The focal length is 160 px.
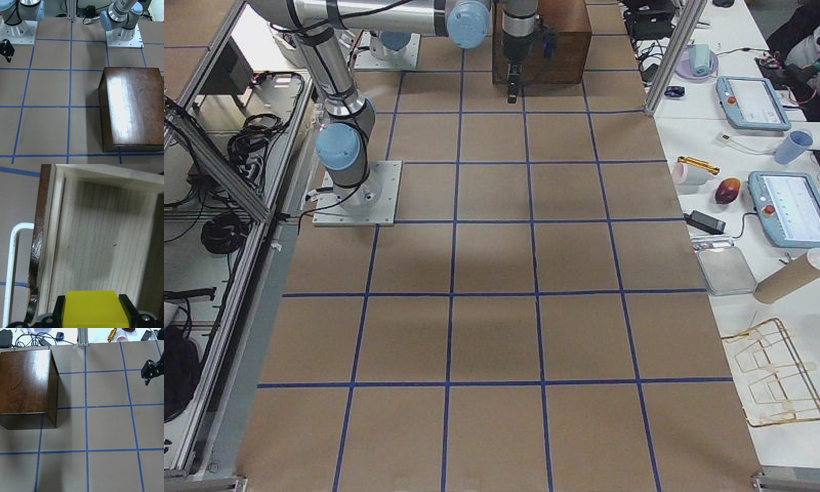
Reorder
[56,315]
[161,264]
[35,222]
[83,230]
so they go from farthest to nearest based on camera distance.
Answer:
1. [161,264]
2. [83,230]
3. [35,222]
4. [56,315]

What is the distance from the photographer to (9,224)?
340mm

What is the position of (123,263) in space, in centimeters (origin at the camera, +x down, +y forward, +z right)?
(2.7, 24.2, 6.2)

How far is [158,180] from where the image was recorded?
184 millimetres

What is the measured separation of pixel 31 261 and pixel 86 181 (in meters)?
0.12

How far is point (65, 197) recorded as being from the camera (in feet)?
0.70

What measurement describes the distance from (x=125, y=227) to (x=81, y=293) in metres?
0.12

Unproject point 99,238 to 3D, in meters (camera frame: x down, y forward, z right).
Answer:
(-0.010, 0.229, 0.025)

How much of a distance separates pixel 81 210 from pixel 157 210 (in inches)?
4.31

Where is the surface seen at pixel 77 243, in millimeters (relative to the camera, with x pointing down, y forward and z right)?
(-4, 227, -7)

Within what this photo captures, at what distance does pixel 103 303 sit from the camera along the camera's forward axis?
0.466ft

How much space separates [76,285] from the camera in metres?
0.24

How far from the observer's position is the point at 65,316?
126mm

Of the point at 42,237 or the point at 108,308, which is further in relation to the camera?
the point at 42,237

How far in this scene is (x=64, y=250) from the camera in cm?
22.8

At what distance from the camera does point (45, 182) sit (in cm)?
15.1

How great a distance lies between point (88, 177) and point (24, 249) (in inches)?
9.12

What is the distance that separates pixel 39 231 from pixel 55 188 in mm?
57

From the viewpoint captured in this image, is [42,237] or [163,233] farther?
[163,233]

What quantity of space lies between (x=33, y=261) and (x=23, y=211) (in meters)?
0.21

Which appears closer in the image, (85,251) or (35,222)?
(35,222)

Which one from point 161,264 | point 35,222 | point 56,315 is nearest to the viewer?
point 56,315

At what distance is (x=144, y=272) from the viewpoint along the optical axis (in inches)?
9.84
